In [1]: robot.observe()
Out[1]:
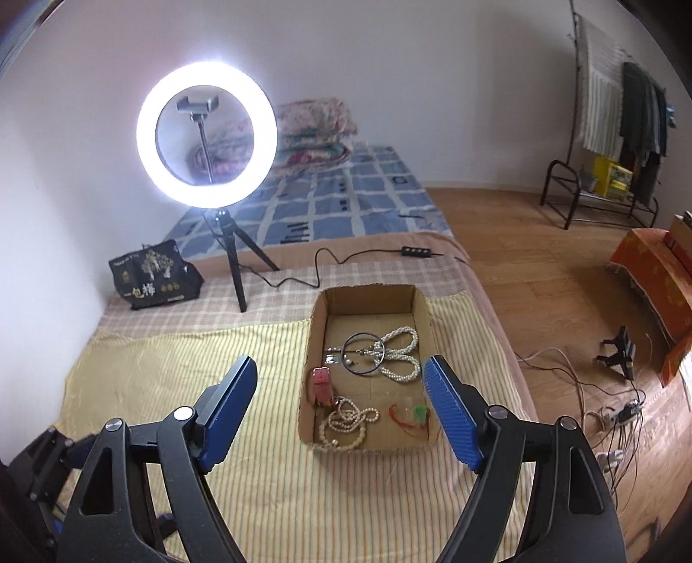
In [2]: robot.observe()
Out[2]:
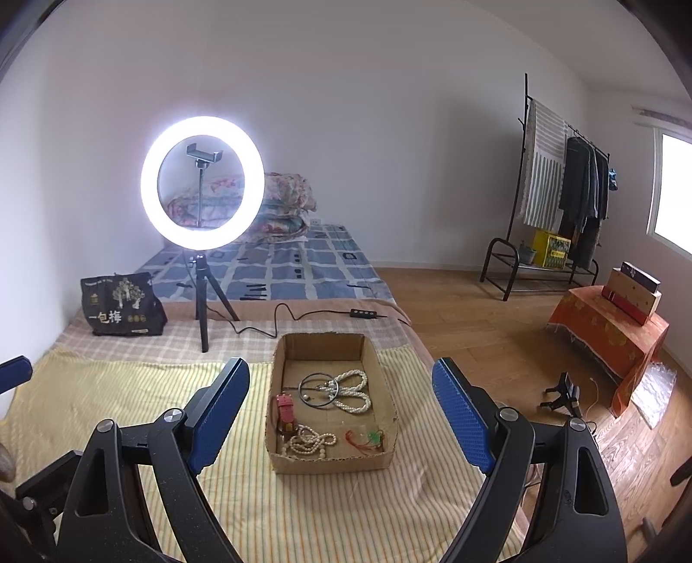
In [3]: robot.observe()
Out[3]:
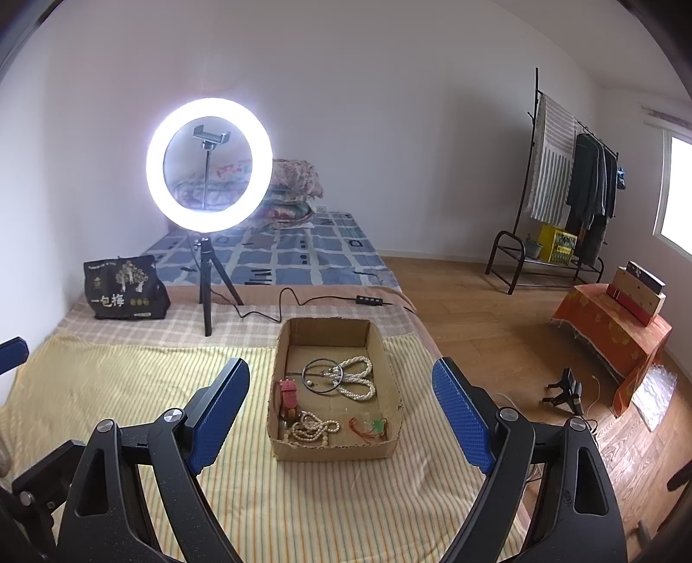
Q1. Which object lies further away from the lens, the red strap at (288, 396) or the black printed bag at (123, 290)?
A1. the black printed bag

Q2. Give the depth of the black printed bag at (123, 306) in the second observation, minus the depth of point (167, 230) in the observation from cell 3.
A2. -0.653 m

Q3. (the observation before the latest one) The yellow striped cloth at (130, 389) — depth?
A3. 0.357 m

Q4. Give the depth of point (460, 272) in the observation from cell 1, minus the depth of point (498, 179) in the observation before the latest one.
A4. -1.225 m

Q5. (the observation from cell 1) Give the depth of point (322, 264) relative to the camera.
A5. 0.599 m

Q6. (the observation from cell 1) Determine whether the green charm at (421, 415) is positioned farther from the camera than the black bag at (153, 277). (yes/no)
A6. no

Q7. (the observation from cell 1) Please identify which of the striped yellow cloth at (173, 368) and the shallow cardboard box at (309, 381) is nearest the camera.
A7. the shallow cardboard box

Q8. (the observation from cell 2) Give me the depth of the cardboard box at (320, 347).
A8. 0.507 m

